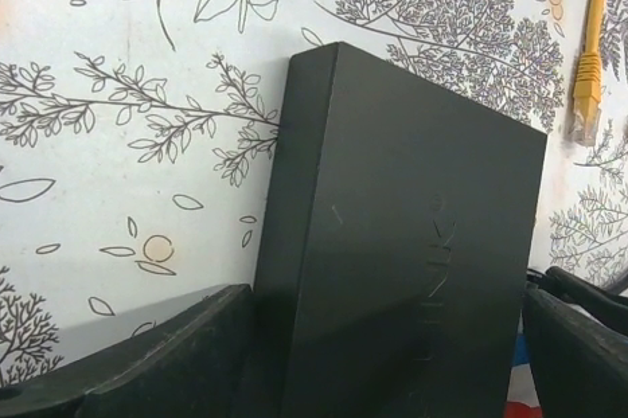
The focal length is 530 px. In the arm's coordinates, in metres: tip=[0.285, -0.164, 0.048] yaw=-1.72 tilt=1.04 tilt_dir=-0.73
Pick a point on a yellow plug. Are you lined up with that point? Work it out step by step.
Yellow plug: pixel (588, 82)
Spot straight below the gripper: (376, 297)
Error right in the image ≈ 0.140 m
Error up in the image ≈ 0.084 m
Image right, in the arm's axes = (cos(yaw), sin(yaw)) = (cos(-1.72), sin(-1.72)) = (-0.149, -0.989)
Image up, in the arm's axes = (-sin(yaw), cos(yaw)) = (0.989, -0.149)
Move = error right × image right + error up × image up = 0.140 × (-0.149, -0.989) + 0.084 × (0.989, -0.149) = (0.062, -0.151) m
Target = tip + move = (0.285, -0.164) + (0.062, -0.151) = (0.347, -0.315) m
Distance to move = √(0.062² + (-0.151)²) = 0.163 m
Lined up (within 0.02 m)? 0.163 ≥ 0.02, so no
